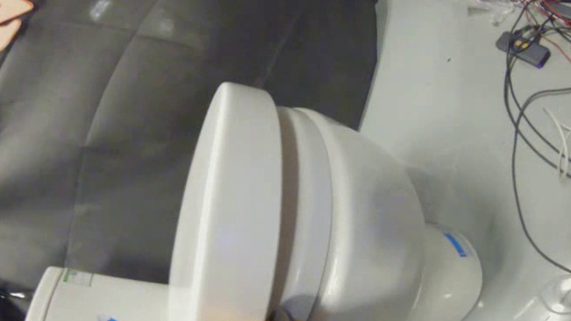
How much further from the lens than the seat located at (303, 196) is the surface at (173, 89)? 46.5 centimetres
Which is nearer to us in this shot, the surface at (504, 262) or the surface at (141, 28)? The surface at (504, 262)
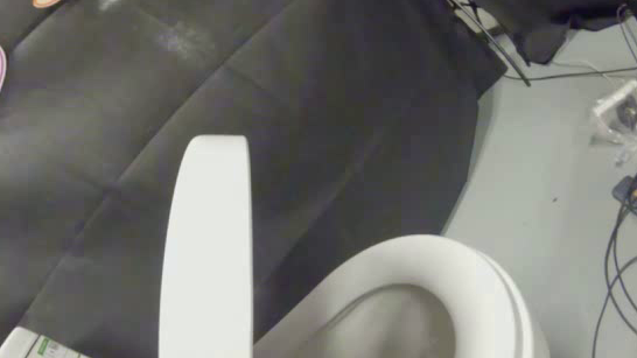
How much further from the lens than the surface at (284, 123) is the surface at (427, 112)? 14.6 centimetres
Which is nearer to us in this shot, the glossy rounded seat located at (497, 317) or the surface at (54, 112)? The glossy rounded seat located at (497, 317)
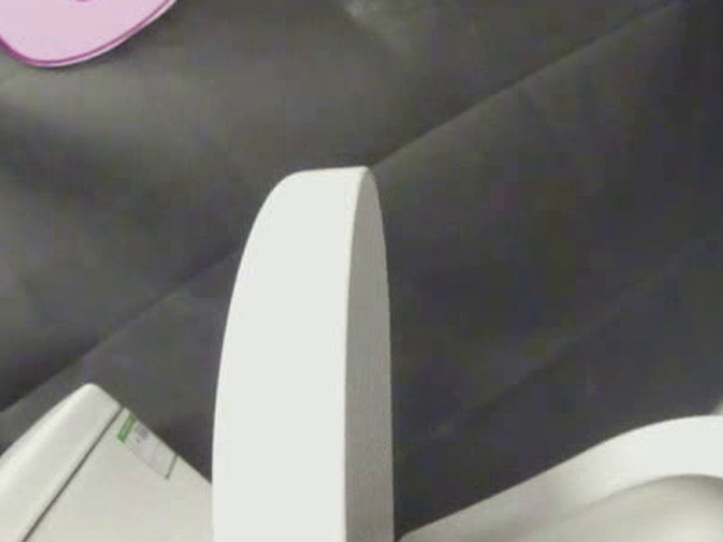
Which is nearer to us in this shot, the surface at (564, 443) or the surface at (73, 417)? The surface at (73, 417)
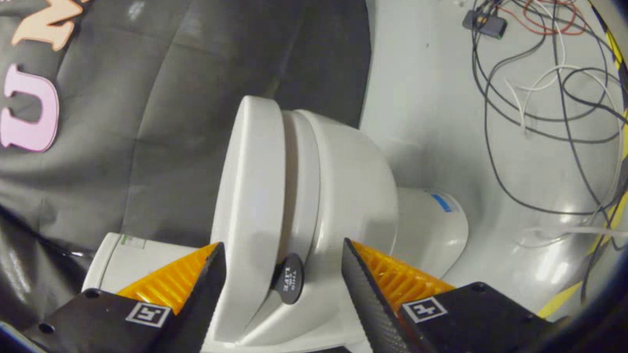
Which is nearer to us in this shot, the pale floor located at (429, 90) or the tank located at (125, 255)? The tank
